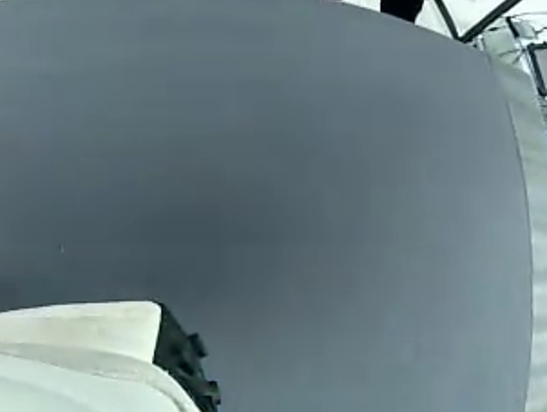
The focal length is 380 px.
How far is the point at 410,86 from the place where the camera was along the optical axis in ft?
1.642

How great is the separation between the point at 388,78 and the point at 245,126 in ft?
0.725

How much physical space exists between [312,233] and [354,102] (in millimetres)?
180

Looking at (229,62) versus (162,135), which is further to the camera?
(229,62)

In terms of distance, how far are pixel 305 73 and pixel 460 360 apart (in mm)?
414

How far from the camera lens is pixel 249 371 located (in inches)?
14.26

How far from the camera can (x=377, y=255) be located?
0.429 meters

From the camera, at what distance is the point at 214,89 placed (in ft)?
1.370

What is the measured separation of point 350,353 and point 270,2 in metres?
0.450

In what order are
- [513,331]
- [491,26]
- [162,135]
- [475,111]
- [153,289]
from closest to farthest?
[153,289] → [162,135] → [513,331] → [475,111] → [491,26]

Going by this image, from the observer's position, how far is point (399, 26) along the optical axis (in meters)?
0.526

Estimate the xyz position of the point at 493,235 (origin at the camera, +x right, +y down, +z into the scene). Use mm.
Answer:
(321, 26, 491)

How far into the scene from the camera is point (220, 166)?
0.399m

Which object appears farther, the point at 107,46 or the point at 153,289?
the point at 107,46

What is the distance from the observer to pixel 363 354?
399 millimetres

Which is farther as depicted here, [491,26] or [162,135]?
[491,26]

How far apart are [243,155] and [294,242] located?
0.107 metres

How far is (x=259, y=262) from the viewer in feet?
1.276

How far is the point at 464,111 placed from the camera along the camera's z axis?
524 millimetres

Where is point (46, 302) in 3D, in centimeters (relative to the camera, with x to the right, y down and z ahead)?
(-22.5, 8.8, 32.2)

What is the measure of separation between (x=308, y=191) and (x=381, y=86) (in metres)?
0.193

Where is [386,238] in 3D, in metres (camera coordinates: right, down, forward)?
(0.133, 0.034, 0.436)

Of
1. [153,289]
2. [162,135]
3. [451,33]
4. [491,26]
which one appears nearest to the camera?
[153,289]
